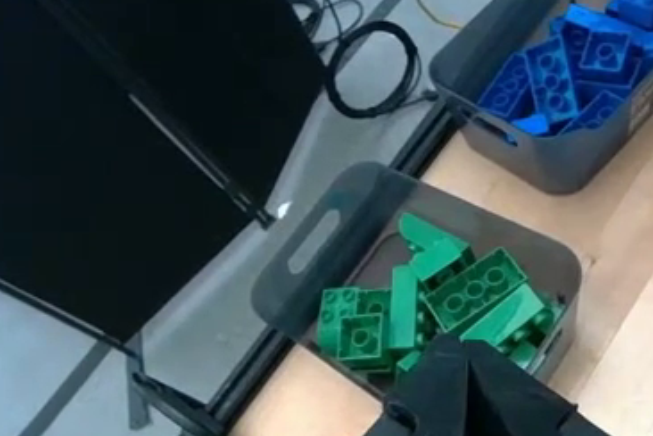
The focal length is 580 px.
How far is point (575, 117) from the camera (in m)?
0.449
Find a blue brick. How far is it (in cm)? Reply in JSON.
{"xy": [639, 6], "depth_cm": 44.7}
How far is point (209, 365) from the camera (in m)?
1.524
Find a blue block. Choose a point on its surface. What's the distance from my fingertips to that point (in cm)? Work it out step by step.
Where the fingertips would meet: at (461, 375), depth ≈ 11.0 cm
Blue block: at (552, 81), depth ≈ 45.8 cm
Forward = object depth - fingertip depth = 45.8 - 11.0 = 34.8 cm
Right of the fingertips ≈ 10.4 cm
Down from the fingertips ≈ -17.2 cm
Straight-line distance = sqrt(forward^2 + right^2 + down^2) = sqrt(34.8^2 + 10.4^2 + (-17.2)^2) = 40.2 cm
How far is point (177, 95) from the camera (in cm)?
135.3
